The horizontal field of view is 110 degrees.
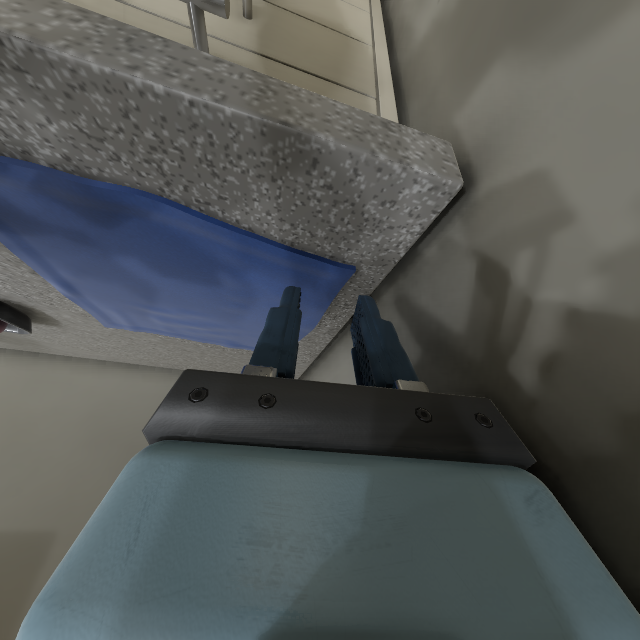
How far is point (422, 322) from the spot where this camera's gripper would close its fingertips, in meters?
0.062

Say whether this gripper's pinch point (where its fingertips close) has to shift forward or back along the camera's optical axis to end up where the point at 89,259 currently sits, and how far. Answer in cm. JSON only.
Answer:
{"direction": "forward", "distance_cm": 3.1}

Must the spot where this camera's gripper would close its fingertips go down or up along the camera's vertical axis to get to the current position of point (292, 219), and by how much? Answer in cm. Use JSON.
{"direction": "up", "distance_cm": 5.5}

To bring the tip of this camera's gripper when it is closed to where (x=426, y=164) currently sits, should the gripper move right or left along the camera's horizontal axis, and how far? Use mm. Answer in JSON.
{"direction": "right", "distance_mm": 48}

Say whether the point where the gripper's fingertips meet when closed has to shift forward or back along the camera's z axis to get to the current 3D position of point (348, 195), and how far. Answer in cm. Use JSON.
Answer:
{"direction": "back", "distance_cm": 3.2}

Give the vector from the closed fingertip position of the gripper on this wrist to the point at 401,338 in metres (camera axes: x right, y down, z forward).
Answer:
(0.055, 0.021, 0.011)

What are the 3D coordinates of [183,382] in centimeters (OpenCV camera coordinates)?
(-3.7, 1.7, 6.1)

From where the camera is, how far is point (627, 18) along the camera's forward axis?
70 mm

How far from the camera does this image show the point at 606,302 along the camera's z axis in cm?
6.4

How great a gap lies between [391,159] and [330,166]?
0.094 ft

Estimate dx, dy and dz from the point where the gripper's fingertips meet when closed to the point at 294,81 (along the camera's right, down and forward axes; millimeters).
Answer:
(-27, -202, 44)

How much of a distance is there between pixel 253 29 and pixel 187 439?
35.9 centimetres

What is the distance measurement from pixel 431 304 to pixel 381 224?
5.8 centimetres

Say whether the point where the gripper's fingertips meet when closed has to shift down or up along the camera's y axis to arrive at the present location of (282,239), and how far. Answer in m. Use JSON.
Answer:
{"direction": "up", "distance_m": 0.048}

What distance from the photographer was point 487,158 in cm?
11.5

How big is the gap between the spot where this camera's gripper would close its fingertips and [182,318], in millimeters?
217

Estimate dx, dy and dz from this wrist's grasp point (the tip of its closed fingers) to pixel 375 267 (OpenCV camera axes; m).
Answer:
(0.038, -0.033, 0.019)

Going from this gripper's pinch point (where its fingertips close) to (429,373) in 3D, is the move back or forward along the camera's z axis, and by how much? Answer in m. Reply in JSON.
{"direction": "back", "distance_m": 0.024}

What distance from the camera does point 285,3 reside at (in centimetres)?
27.5

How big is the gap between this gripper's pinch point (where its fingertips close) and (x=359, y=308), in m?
0.025
